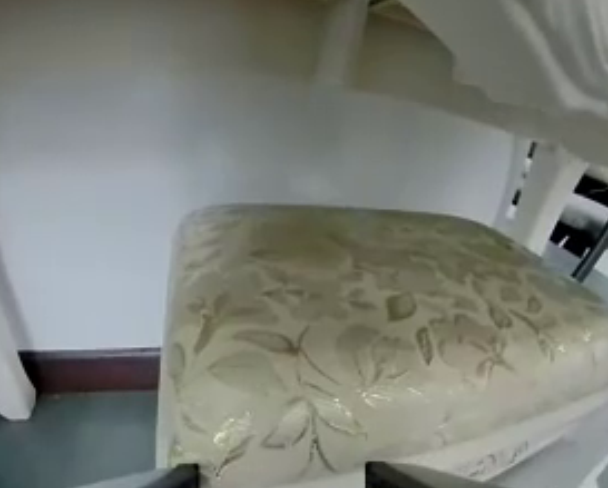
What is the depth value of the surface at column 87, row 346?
The depth of the surface at column 87, row 346 is 0.503 meters.
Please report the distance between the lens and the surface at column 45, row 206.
The scene depth at the surface at column 45, row 206 is 0.396 meters.
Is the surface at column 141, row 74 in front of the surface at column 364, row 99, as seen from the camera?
Yep.
